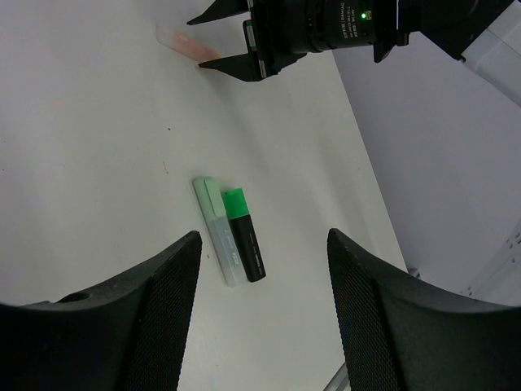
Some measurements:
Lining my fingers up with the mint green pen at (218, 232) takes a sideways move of 0.046 m to the left.
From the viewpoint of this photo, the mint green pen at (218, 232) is 0.329 m away.
